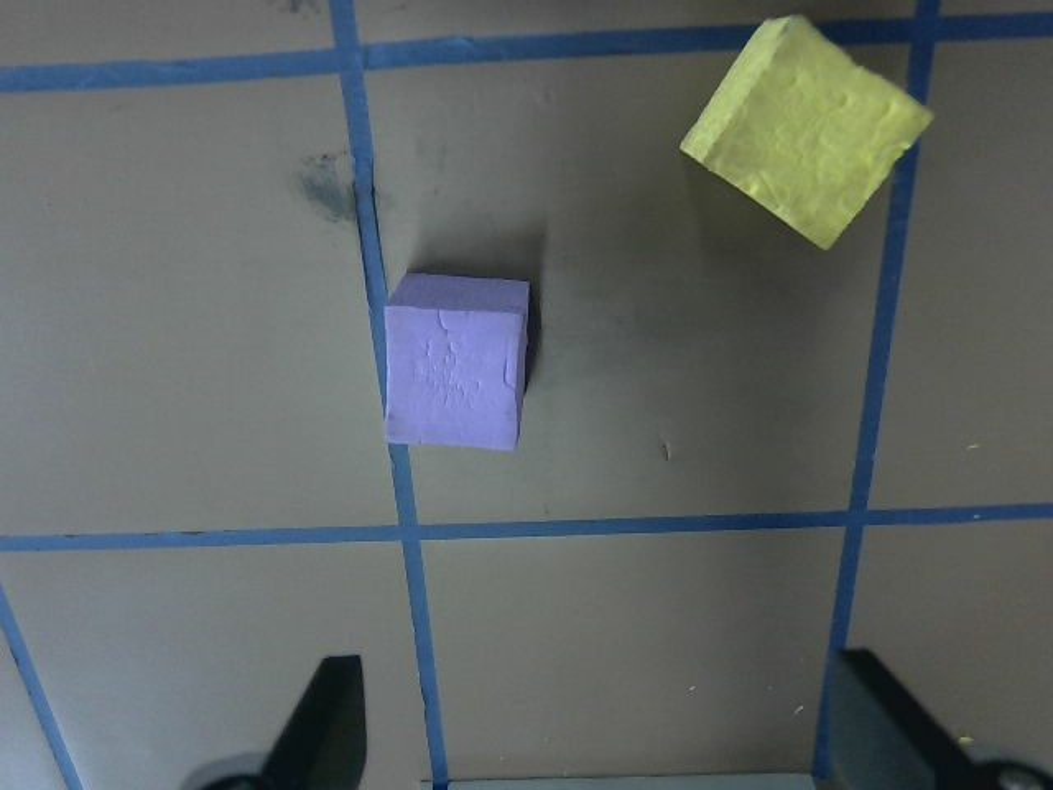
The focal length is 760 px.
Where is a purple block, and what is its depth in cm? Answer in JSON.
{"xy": [454, 328], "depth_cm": 30.6}
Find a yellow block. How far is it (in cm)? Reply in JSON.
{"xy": [807, 130], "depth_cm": 27.5}
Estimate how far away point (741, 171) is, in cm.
28.1
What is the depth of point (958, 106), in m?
0.326
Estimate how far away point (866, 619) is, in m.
0.435
